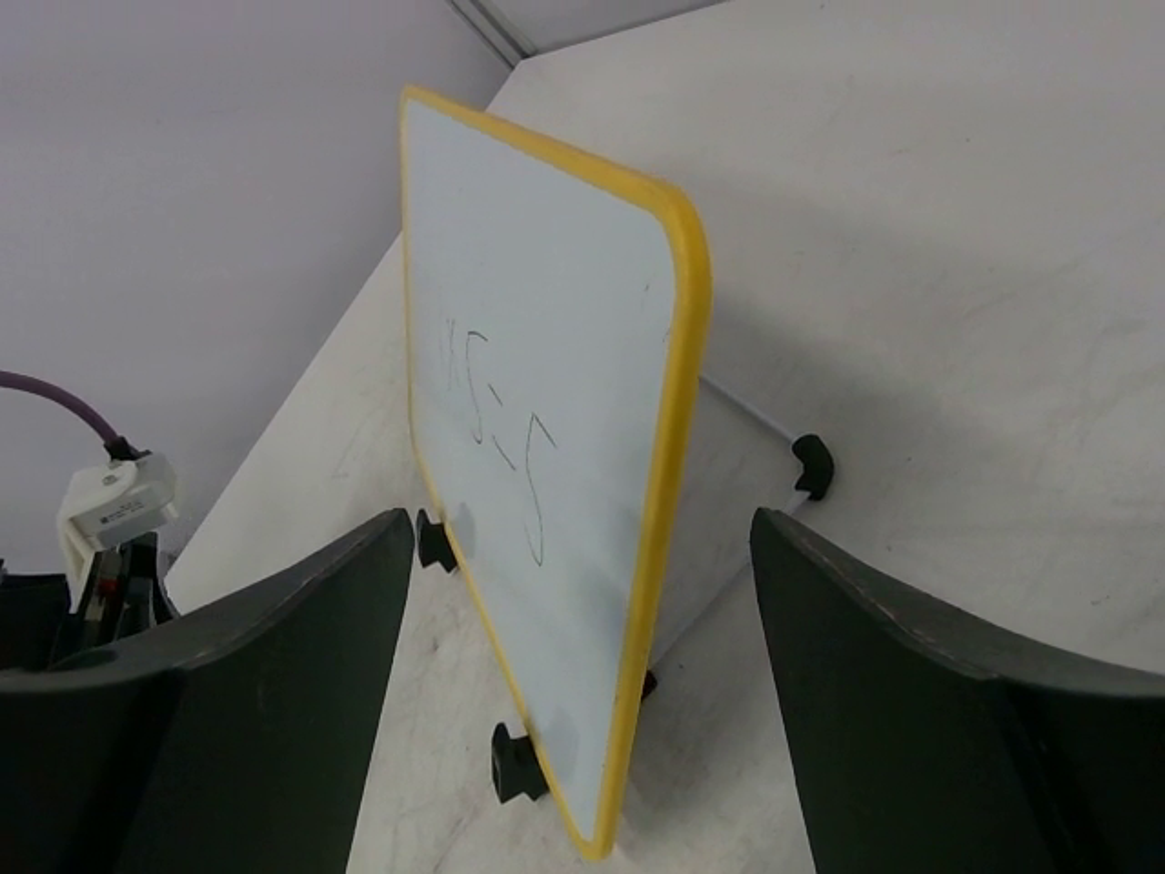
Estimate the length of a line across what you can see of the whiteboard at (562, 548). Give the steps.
Actual span ≈ 21.8 cm
Edge pixels: (554, 141), (569, 833)
Span in pixels = sqrt((569 - 554)^2 + (833 - 141)^2) = 692 px
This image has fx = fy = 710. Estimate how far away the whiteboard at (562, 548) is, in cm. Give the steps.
Distance from the camera = focal length * actual span / span in pixels = 710 * 21.8 / 692 = 22.4 cm
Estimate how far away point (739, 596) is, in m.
0.263
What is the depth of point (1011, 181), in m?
0.265
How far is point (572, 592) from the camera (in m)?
0.210
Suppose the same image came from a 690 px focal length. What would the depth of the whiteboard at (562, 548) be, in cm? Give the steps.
Distance from the camera = focal length * actual span / span in pixels = 690 * 21.8 / 692 = 21.7 cm
